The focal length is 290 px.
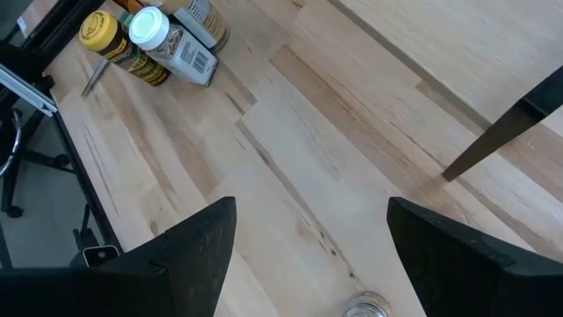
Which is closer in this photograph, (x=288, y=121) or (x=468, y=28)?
(x=468, y=28)

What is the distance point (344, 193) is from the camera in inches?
11.86

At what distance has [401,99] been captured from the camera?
30.1 centimetres

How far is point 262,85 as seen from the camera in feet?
1.192

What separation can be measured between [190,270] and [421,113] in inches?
11.26

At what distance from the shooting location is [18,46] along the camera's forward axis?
1.856 feet

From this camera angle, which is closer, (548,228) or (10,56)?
(548,228)

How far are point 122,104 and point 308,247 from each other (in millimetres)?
364

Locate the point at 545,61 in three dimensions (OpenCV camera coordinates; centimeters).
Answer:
(12.6, -4.8, 13.7)

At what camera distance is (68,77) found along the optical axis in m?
0.509

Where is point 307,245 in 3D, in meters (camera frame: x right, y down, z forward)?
(0.022, 0.090, 0.303)

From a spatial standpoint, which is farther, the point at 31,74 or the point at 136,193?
the point at 31,74

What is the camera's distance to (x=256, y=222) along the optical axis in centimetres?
32.7

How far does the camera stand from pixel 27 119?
159.7 centimetres

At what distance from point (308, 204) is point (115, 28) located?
0.305m

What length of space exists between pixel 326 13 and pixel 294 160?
190mm

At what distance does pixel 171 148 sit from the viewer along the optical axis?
15.44 inches
